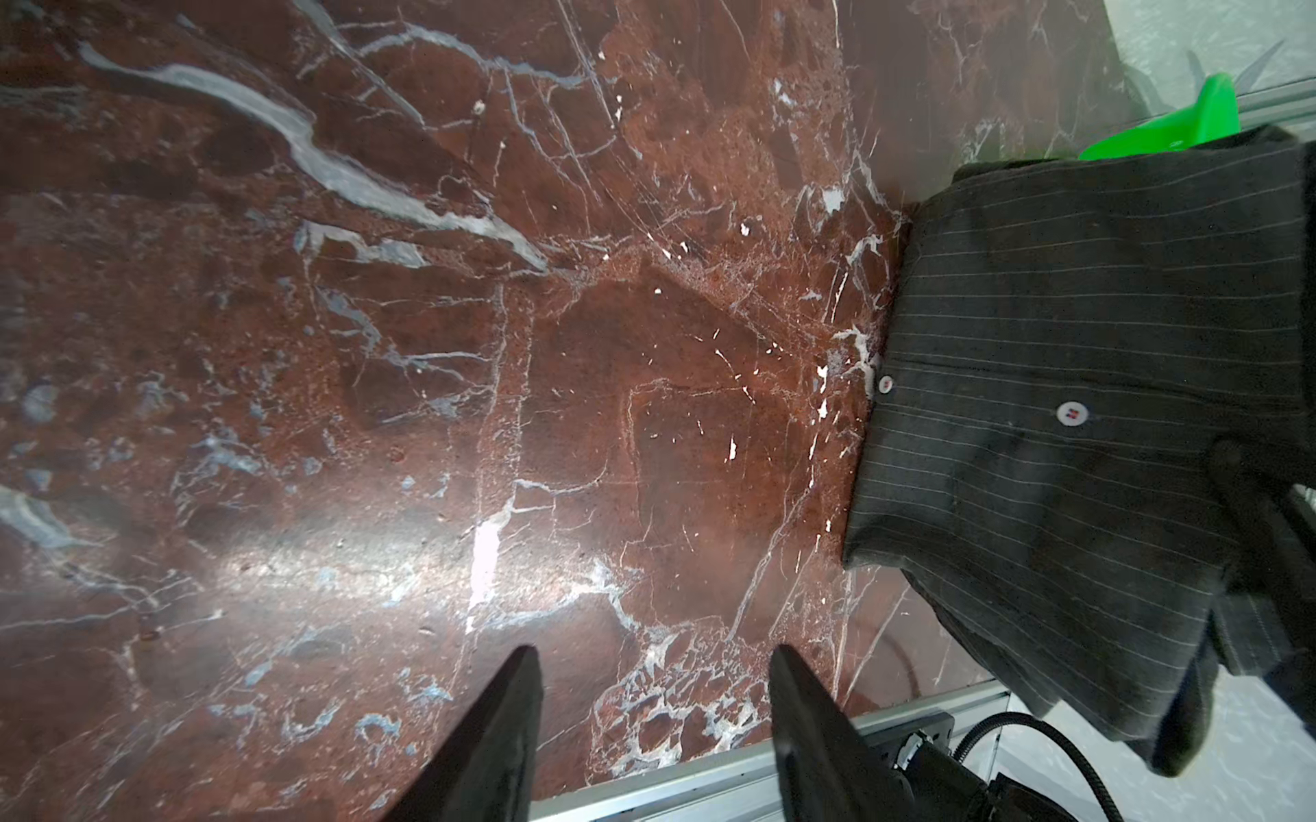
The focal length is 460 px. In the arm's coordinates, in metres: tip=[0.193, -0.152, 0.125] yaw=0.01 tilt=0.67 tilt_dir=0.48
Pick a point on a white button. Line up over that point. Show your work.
White button: pixel (1071, 412)
Going straight down, the gripper lands at: (481, 498)
Offset right in the picture ≈ 0.276 m
Offset up in the picture ≈ 0.022 m
Picture right, in the arm's axes = (cos(yaw), sin(yaw)) = (cos(0.01), sin(0.01)) = (1.000, 0.010)
Picture up, in the arm's axes = (-sin(yaw), cos(yaw)) = (-0.010, 1.000)
Move = offset right * picture right + offset up * picture up = 0.276 * (1.000, 0.010) + 0.022 * (-0.010, 1.000) = (0.276, 0.025) m
Goal = tip + move = (0.193, -0.152) + (0.276, 0.025) = (0.469, -0.127) m
Distance to move = sqrt(0.276^2 + 0.025^2) = 0.277 m
Lined up before the move (within 0.02 m)? 0.277 >= 0.02, so no
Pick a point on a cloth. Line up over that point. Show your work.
Cloth: pixel (1107, 286)
Going straight down, the gripper lands at: (481, 498)
Offset right in the picture ≈ 0.287 m
Offset up in the picture ≈ 0.084 m
Picture right, in the arm's axes = (cos(yaw), sin(yaw)) = (cos(0.01), sin(0.01)) = (1.000, 0.010)
Picture up, in the arm's axes = (-sin(yaw), cos(yaw)) = (-0.010, 1.000)
Move = offset right * picture right + offset up * picture up = 0.287 * (1.000, 0.010) + 0.084 * (-0.010, 1.000) = (0.286, 0.087) m
Goal = tip + move = (0.193, -0.152) + (0.286, 0.087) = (0.479, -0.065) m
Distance to move = sqrt(0.286^2 + 0.087^2) = 0.299 m
Lined up before the move (within 0.02 m)? 0.299 >= 0.02, so no
